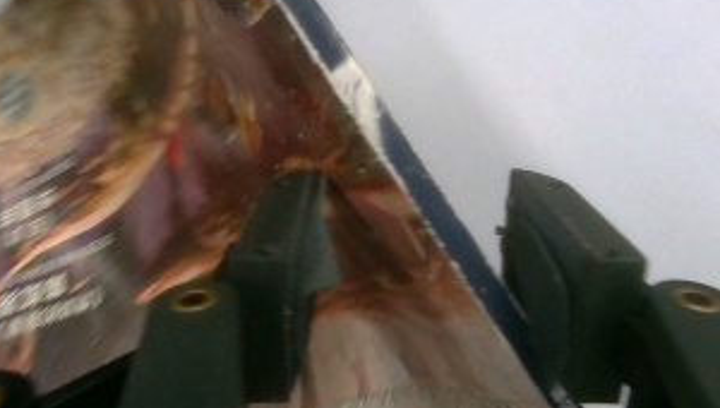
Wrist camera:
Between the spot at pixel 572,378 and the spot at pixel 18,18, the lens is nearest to the spot at pixel 572,378.
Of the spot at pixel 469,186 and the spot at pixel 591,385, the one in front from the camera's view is the spot at pixel 591,385.
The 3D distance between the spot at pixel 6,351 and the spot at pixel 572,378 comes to 183 mm.
